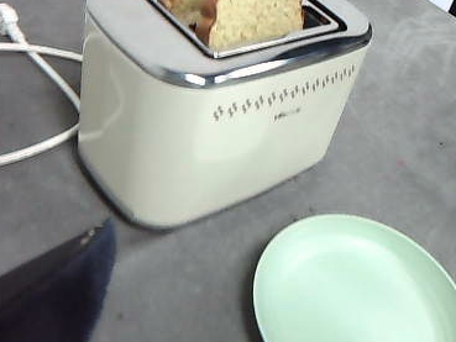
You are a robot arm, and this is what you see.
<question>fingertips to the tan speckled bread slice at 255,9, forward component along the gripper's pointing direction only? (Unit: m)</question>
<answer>0.349 meters</answer>
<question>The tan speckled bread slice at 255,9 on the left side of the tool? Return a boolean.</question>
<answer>true</answer>
